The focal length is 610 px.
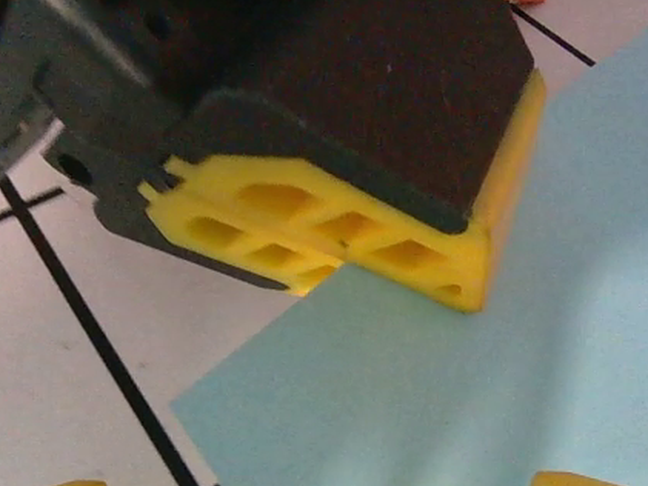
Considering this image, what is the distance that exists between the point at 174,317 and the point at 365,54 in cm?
10.0

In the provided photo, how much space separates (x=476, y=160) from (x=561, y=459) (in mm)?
91

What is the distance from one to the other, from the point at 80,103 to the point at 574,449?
0.130 metres

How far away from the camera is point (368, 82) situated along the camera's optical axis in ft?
0.244

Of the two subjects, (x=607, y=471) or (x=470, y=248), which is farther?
(x=607, y=471)

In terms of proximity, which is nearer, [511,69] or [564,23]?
[511,69]

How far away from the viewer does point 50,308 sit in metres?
0.153

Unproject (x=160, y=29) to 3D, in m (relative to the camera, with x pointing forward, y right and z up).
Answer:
(0.065, -0.017, 0.023)

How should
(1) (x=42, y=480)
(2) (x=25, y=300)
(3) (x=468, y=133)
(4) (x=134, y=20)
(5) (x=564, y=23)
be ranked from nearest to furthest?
(4) (x=134, y=20) → (3) (x=468, y=133) → (1) (x=42, y=480) → (2) (x=25, y=300) → (5) (x=564, y=23)

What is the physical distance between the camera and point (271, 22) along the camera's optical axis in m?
0.073

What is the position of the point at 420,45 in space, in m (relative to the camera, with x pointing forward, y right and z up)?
(0.081, 0.013, 0.026)

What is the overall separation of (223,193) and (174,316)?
8.1cm

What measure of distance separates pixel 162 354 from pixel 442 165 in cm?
9.6

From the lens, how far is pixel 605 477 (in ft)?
0.457

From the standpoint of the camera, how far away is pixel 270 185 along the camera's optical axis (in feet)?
0.279

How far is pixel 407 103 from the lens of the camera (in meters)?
0.078

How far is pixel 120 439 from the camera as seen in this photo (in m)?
0.135

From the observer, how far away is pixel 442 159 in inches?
3.13

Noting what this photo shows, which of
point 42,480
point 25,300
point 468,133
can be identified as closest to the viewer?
point 468,133

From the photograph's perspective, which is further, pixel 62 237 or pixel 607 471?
pixel 62 237

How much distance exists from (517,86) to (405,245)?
0.095ft

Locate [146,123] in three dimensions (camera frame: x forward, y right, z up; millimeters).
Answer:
(70, -20, 14)

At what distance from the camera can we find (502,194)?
88 mm
